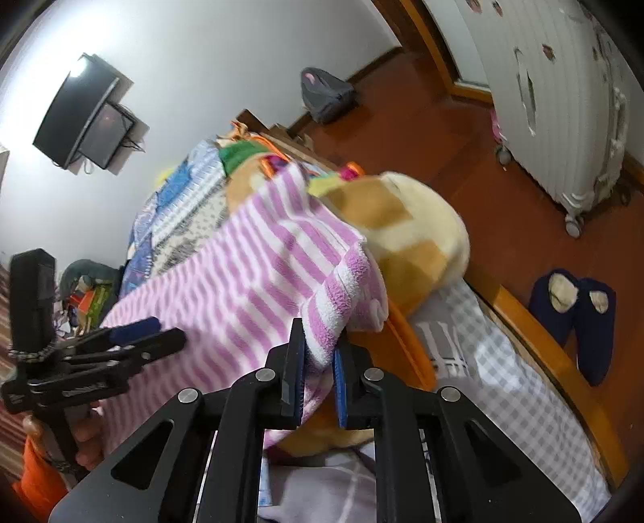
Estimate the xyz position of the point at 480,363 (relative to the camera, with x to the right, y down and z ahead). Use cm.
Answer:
(13.0, 7.5, 15.3)

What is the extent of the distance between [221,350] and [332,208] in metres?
0.136

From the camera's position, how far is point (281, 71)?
1.313 meters

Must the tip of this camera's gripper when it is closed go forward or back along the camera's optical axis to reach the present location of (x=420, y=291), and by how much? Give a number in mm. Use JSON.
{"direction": "forward", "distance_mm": 31}

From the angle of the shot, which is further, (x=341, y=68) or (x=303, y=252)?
(x=341, y=68)

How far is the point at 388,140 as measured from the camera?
1.007 m

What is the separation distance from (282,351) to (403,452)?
5.9 cm

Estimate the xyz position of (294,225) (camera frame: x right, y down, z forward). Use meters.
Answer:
(-0.013, -0.028, 0.163)

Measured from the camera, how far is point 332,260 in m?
0.139

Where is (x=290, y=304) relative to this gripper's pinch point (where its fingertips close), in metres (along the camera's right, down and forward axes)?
(-0.016, -0.015, 0.015)

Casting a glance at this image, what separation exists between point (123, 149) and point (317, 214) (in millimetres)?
1804

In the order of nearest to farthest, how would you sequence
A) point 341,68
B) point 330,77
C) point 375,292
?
1. point 375,292
2. point 330,77
3. point 341,68

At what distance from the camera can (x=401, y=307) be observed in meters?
0.155

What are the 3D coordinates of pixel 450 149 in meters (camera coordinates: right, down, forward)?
(0.517, -0.453, 0.771)

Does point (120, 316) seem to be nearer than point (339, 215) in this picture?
No

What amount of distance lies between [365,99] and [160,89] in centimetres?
134.4

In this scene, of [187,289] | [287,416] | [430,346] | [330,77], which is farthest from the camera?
[330,77]

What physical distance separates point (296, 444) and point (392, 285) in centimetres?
12.3

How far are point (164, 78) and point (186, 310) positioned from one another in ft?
5.629

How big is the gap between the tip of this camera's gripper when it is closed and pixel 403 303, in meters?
0.065

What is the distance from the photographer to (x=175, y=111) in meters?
1.202

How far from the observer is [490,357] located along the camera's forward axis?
15.4cm

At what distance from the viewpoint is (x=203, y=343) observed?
161 mm

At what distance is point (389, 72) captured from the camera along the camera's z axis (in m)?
1.333

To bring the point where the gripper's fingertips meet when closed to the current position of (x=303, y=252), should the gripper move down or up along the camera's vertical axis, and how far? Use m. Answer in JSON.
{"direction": "up", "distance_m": 0.046}

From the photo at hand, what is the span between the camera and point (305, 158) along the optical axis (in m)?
0.583

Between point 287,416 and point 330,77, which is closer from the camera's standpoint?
point 287,416
